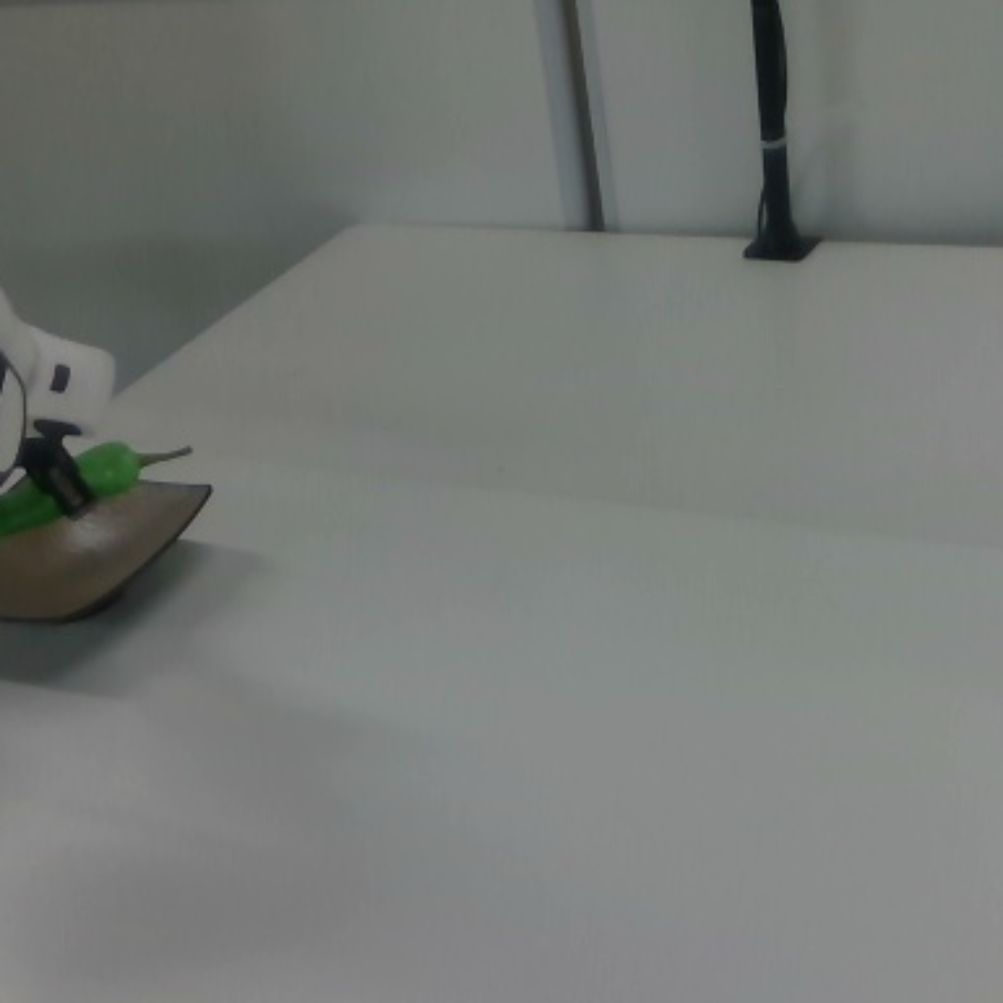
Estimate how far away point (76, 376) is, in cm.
114.7
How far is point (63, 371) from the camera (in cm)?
114.5
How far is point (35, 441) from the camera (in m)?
1.190
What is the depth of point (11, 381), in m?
1.058
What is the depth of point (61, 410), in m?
1.136
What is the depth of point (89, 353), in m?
1.157
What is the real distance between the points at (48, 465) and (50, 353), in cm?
11.2
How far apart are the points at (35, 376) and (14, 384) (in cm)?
7.5
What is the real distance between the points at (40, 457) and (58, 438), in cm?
2.0
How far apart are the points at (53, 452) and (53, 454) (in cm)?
0.3
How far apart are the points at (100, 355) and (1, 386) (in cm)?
13.0
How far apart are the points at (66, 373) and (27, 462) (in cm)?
9.9
